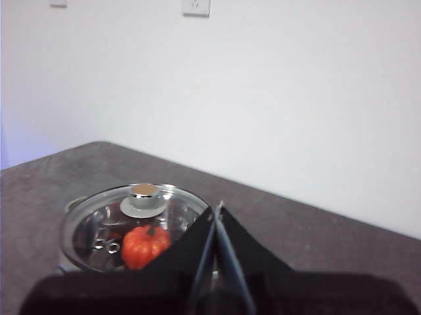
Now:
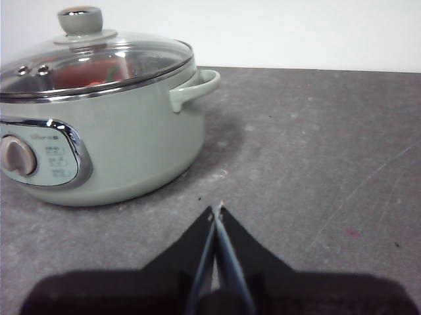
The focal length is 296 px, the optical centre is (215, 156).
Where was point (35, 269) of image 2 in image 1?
out of view
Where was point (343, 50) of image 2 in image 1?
[342, 197]
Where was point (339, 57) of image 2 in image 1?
[338, 201]
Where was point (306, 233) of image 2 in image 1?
out of view
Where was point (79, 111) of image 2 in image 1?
hidden
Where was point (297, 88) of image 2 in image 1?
[298, 229]
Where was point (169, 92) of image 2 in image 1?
hidden
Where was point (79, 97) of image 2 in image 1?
hidden
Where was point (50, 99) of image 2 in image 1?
hidden
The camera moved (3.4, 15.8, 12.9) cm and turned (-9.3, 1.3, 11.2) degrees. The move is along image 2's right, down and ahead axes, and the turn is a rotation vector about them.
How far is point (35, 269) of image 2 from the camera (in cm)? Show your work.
Match in image 1: out of view, so can't triangulate
Depth by eye ≈ 26.9 cm
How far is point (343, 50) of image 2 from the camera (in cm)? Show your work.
Match in image 1: (342, 197)
Lens distortion: small
Without the rotation = (342, 197) rotated by (9.3, -1.3, -11.2) degrees = (335, 124)
Parallax in y = 124 − 50 = 74 px
Pixels from centre = 124 − 156 = -32 px
Depth = (focal length × move down − pixels from centre × move ahead) / parallax = (296 × 15.8 − (-32) × 12.9) / 74 = (4676.8 − (-412.8)) / 74 = 5089.6 / 74 = 68.8 cm
